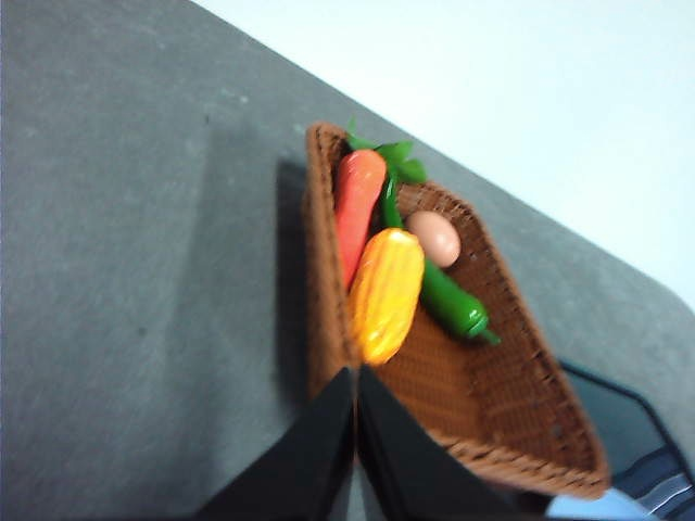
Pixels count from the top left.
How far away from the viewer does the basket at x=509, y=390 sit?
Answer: 35.5 cm
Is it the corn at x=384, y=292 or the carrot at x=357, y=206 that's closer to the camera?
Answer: the corn
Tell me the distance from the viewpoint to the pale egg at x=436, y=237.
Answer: 44.8 cm
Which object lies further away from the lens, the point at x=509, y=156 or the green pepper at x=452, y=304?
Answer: the point at x=509, y=156
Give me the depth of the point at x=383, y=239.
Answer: 35.7 cm
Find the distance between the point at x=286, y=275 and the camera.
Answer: 35.7 cm
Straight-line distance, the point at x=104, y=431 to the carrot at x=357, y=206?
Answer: 22.2 cm
